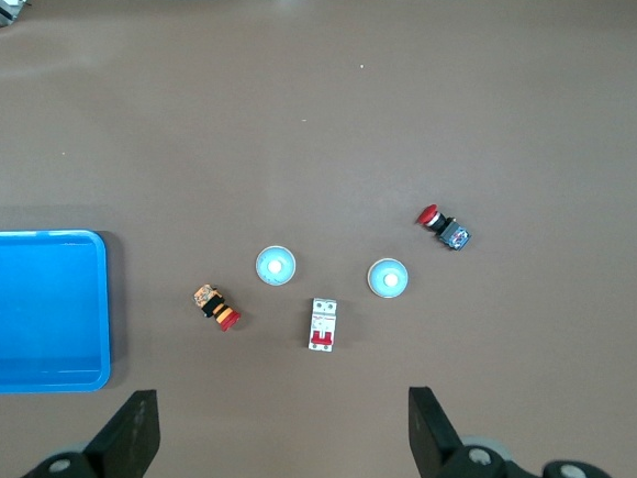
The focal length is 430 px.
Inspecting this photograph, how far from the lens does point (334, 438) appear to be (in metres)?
0.704

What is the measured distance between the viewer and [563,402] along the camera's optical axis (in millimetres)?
699

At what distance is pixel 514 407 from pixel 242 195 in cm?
56.9

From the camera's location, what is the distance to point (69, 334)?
70.1 centimetres

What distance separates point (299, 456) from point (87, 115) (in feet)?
2.199

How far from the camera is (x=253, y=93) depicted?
69.5 centimetres

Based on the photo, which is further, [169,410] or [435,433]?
[169,410]

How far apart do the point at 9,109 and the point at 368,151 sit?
0.605 metres

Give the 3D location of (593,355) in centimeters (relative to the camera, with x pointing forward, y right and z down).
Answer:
(69.7, 45.0, 19.1)

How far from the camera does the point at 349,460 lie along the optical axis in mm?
705

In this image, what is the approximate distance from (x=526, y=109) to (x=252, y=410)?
0.669 metres

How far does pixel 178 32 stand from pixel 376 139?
0.371 metres

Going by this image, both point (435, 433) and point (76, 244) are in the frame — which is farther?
point (76, 244)

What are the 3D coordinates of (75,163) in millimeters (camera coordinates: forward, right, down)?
(699, -407, -127)

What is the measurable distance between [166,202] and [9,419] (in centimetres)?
46.0

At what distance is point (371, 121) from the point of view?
2.279ft

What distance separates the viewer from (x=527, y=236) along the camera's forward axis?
695mm

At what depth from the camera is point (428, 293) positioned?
0.699 meters

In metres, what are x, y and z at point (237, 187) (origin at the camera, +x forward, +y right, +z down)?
(0.698, -0.133, -0.085)

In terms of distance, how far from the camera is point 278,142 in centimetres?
69.7
